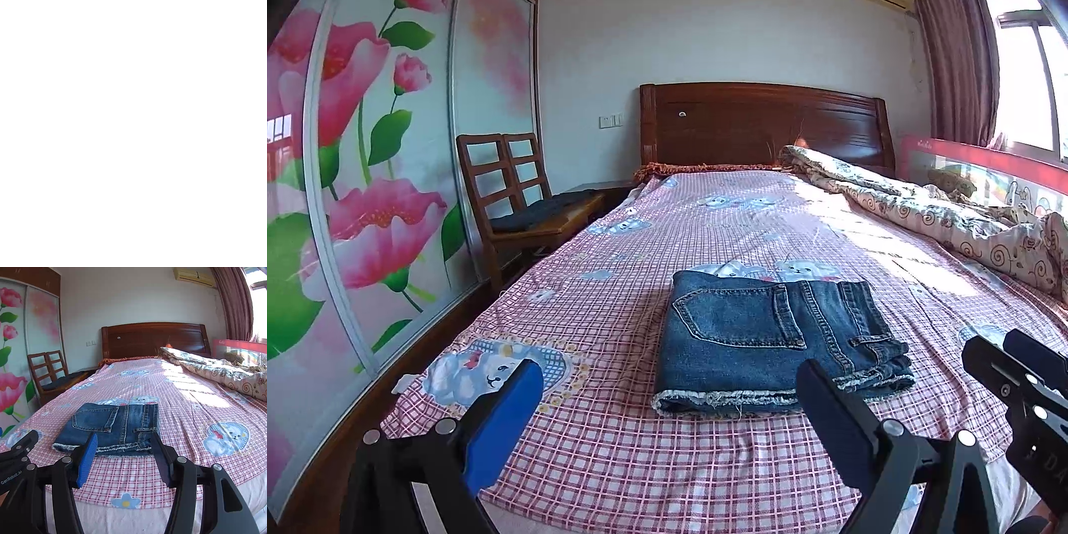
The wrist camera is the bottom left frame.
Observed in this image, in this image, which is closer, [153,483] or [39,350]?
[153,483]

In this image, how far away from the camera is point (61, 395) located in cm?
70.0

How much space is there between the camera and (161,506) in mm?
147

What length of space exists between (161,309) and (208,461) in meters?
2.196

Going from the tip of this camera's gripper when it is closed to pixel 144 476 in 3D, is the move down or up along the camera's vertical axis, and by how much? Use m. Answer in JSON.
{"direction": "down", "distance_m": 0.103}

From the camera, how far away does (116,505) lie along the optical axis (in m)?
0.154

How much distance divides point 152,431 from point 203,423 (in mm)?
179

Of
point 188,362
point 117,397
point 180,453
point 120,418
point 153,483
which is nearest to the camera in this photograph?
point 153,483

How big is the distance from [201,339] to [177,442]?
212.3 cm

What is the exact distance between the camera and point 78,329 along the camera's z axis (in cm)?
180.5

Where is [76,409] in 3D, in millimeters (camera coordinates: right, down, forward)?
(-240, 39, 496)

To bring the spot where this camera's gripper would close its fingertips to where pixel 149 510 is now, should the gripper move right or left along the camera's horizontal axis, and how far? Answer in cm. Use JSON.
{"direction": "right", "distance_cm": 3.8}

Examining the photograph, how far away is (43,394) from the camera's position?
1.043 meters

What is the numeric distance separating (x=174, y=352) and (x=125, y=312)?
3.625 ft

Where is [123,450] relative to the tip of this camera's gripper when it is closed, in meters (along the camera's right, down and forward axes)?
(-0.013, 0.063, 0.123)

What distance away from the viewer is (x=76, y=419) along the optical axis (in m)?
0.347

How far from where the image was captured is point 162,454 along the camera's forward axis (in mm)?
80

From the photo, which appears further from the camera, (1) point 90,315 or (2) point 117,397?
(1) point 90,315

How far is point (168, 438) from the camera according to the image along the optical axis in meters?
0.306

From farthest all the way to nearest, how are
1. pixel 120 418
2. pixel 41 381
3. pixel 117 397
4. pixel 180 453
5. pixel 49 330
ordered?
pixel 49 330
pixel 41 381
pixel 117 397
pixel 120 418
pixel 180 453

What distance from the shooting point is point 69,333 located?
1.824 meters

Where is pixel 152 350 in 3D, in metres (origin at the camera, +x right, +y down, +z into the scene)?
(0.310, -0.771, 1.844)

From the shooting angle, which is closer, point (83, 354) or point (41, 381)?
point (41, 381)

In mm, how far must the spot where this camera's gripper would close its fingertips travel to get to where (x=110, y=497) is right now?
136

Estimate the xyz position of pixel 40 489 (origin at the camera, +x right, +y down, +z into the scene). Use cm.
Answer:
(-5.6, 5.4, 4.7)

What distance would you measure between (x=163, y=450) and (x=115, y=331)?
206.6 cm

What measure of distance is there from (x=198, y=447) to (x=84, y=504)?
268 mm
